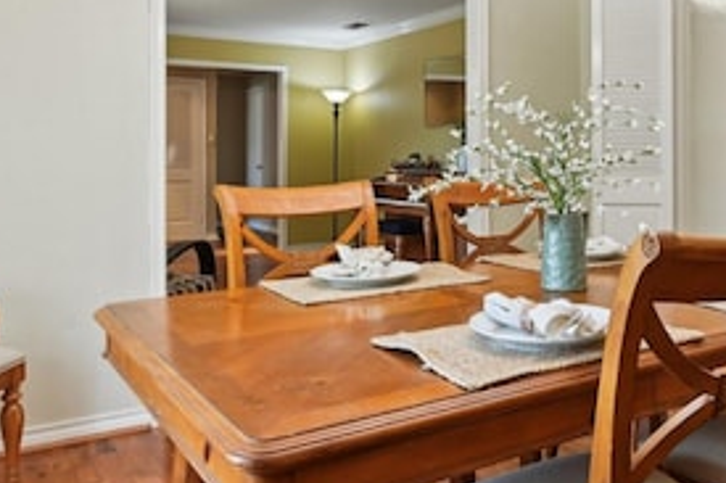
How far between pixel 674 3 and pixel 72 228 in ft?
9.03

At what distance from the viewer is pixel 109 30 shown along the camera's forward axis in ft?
10.4

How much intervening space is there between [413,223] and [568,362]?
16.3 feet

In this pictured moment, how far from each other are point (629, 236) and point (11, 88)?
8.87 feet

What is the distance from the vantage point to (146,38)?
323cm

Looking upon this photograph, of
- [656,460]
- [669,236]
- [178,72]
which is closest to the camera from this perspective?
[669,236]

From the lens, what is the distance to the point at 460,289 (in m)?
1.96

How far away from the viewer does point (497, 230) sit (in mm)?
3964

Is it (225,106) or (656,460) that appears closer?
(656,460)

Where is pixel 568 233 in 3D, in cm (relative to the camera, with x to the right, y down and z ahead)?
(48, -2, 181)

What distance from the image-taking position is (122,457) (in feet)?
10.2

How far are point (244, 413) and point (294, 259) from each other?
115cm

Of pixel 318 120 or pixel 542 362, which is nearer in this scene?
pixel 542 362

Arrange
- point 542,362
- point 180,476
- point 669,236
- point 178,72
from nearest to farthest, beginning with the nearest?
point 669,236 < point 542,362 < point 180,476 < point 178,72

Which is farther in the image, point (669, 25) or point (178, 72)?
point (178, 72)

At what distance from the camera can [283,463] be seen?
1.02m

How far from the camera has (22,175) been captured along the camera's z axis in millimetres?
3133

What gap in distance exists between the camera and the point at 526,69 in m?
3.93

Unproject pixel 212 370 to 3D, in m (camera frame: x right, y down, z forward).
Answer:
(-0.23, 0.20, 1.37)

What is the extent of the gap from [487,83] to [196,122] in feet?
18.5

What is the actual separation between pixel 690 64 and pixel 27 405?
3.16 metres

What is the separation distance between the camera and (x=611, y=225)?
12.3 feet

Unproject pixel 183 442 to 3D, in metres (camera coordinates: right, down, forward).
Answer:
(-0.25, 0.29, 1.30)
